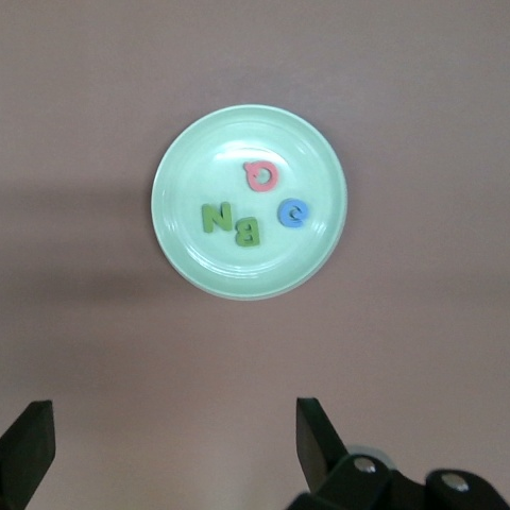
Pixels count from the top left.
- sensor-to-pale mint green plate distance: 44.8 centimetres.
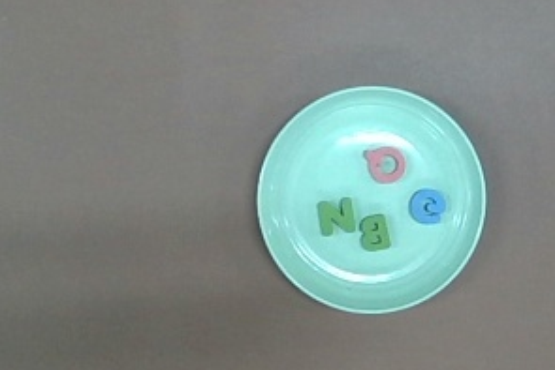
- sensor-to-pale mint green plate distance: 64.9 centimetres.
